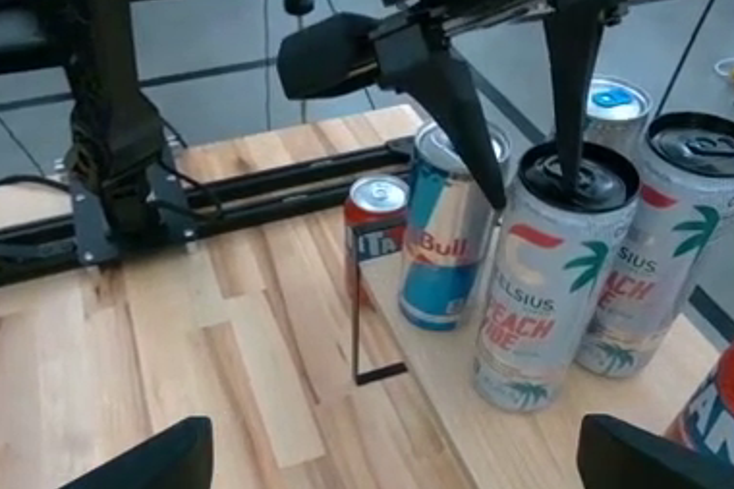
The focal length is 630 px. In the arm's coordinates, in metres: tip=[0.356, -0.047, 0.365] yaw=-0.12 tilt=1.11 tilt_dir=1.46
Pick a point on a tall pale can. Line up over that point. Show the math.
Tall pale can: at (541, 269)
Spot straight below the gripper: below the image
Gap right in the image ≈ 0.078 m
Gap up in the image ≈ 0.153 m
Image right, in the arm's axes = (cos(yaw), sin(yaw)) = (cos(-0.12), sin(-0.12)) = (0.993, -0.120)
Image up, in the arm's axes = (-sin(yaw), cos(yaw)) = (0.120, 0.993)
Move = gap right · image right + gap up · image up = 0.078 · (0.993, -0.120) + 0.153 · (0.120, 0.993) = (0.096, 0.143) m
Target = tip + move = (0.356, -0.047) + (0.096, 0.143) = (0.452, 0.096) m
Distance to move = √(0.096² + 0.143²) = 0.172 m
Lined up to begin with (within 0.02 m)? 0.172 ≥ 0.02, so no
